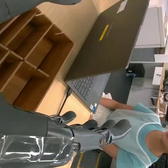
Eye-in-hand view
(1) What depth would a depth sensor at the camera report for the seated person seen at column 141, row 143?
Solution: about 0.81 m
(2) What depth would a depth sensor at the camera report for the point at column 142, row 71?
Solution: about 2.87 m
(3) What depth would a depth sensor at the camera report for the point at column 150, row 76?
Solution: about 2.85 m
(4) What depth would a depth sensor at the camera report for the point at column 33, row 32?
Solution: about 0.30 m
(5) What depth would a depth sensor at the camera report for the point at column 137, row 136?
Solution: about 0.82 m
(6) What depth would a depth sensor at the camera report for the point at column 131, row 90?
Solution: about 2.99 m
